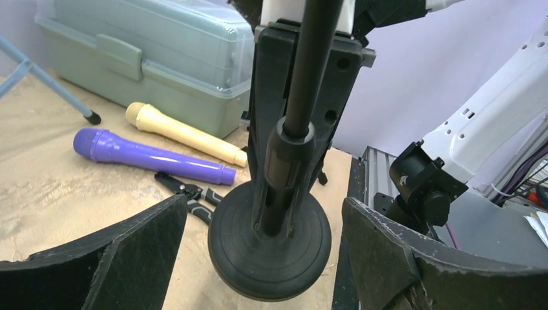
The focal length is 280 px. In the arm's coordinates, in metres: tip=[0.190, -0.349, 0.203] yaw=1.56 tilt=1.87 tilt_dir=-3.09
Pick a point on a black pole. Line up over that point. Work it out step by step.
Black pole: pixel (324, 12)
Going straight down, the gripper lands at: (263, 202)
Gap right in the image ~ 0.000 m
Gap up in the image ~ -0.020 m (measured parallel to the ground, though from here the point appears above the landing spot)
Image right, in the arm's axes = (cos(yaw), sin(yaw)) = (cos(1.56), sin(1.56)) = (0.011, 1.000)
Image up, in the arm's axes = (-sin(yaw), cos(yaw)) = (-1.000, 0.011)
Move = gap right * image right + gap up * image up = 0.000 * (0.011, 1.000) + (-0.020) * (-1.000, 0.011) = (0.020, 0.000) m
Goal = tip + move = (0.190, -0.349) + (0.020, 0.000) = (0.210, -0.349) m
Length of the move = sqrt(0.020**2 + 0.000**2) = 0.02000 m
Lined up already (within 0.02 m)? 0.02000 >= 0.02, so no
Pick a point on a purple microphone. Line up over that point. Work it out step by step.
Purple microphone: pixel (97, 144)
Going straight down, the gripper lands at: (263, 202)
Gap right in the image ~ -0.219 m
Gap up in the image ~ 0.231 m
Image right, in the arm's axes = (cos(yaw), sin(yaw)) = (cos(1.56), sin(1.56)) = (0.011, 1.000)
Image up, in the arm's axes = (-sin(yaw), cos(yaw)) = (-1.000, 0.011)
Move = gap right * image right + gap up * image up = -0.219 * (0.011, 1.000) + 0.231 * (-1.000, 0.011) = (-0.233, -0.216) m
Goal = tip + move = (0.190, -0.349) + (-0.233, -0.216) = (-0.043, -0.565) m
Length of the move = sqrt((-0.233)**2 + (-0.216)**2) = 0.318 m
Lined up already (within 0.02 m)? 0.318 >= 0.02, so no
